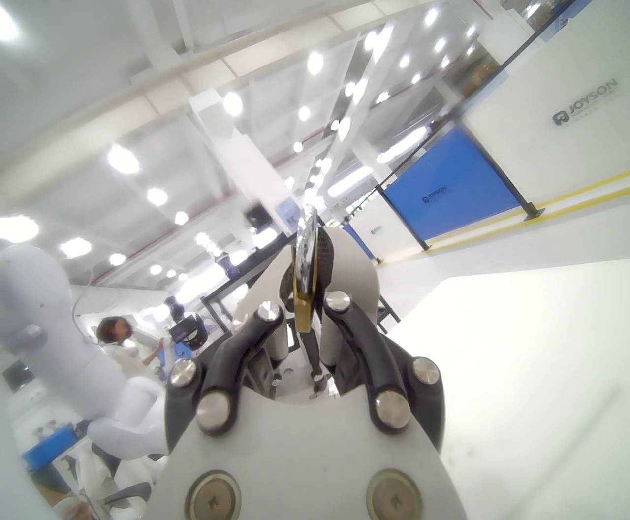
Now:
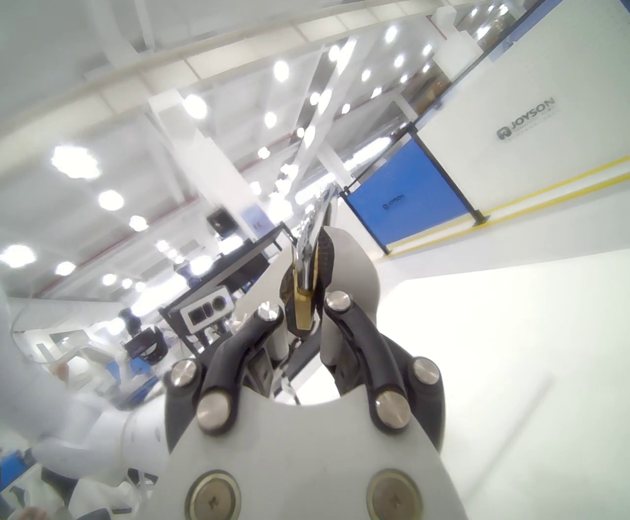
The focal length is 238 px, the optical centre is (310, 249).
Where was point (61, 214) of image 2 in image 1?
[113, 210]
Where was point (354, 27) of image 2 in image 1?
[391, 12]
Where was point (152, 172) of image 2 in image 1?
[193, 169]
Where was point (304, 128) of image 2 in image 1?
[338, 120]
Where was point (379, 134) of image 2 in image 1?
[418, 123]
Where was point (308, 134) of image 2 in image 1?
[342, 126]
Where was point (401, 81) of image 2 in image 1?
[443, 66]
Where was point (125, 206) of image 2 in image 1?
[169, 202]
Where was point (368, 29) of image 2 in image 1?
[406, 13]
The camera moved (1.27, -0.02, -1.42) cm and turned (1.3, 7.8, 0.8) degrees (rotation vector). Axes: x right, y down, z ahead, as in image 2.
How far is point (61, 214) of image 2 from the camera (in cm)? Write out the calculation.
In image 1: (113, 210)
Lens distortion: too large to triangulate
Depth ≈ 286.4 cm
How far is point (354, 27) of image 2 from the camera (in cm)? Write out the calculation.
In image 1: (391, 12)
Lens distortion: too large to triangulate
Depth ≈ 294.5 cm
